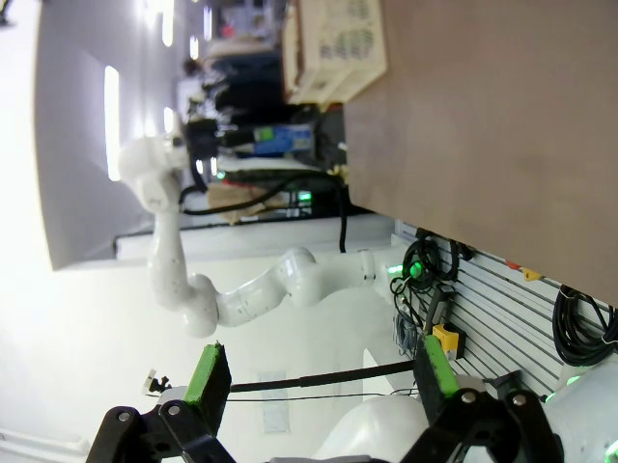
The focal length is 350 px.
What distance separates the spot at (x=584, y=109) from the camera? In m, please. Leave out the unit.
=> 0.260
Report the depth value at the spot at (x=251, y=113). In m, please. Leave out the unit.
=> 1.690
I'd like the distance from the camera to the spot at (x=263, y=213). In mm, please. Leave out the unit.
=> 1945
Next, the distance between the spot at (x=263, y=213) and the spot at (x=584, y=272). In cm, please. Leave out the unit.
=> 175.9
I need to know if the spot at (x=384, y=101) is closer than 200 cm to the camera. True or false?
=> true
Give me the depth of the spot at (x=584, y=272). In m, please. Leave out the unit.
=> 0.287
